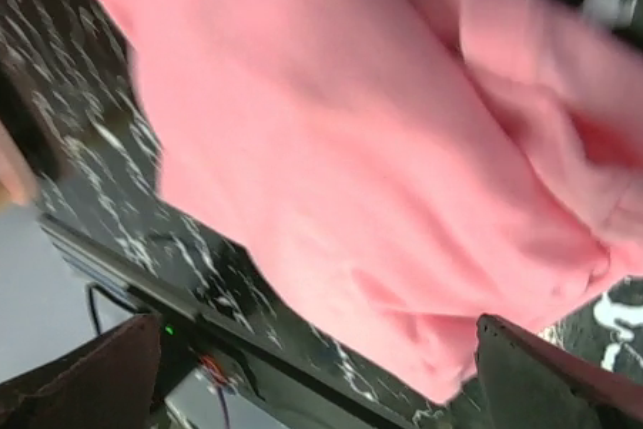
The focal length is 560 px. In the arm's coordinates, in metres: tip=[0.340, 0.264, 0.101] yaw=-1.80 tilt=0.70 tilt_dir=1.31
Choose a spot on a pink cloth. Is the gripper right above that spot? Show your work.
Pink cloth: pixel (431, 153)
Where the gripper would land: (431, 208)
Error right in the image ≈ -0.005 m
Error up in the image ≈ 0.019 m
Image right, in the arm's axes = (cos(yaw), sin(yaw)) = (cos(-1.80), sin(-1.80)) = (-0.227, -0.974)
Image up, in the arm's axes = (-sin(yaw), cos(yaw)) = (0.974, -0.227)
Move = error right × image right + error up × image up = -0.005 × (-0.227, -0.974) + 0.019 × (0.974, -0.227) = (0.020, 0.001) m
Target = tip + move = (0.340, 0.264) + (0.020, 0.001) = (0.360, 0.265) m
Length of the move = √(0.020² + 0.001²) = 0.02002 m
Lined up (within 0.02 m)? 0.02002 ≥ 0.02, so no
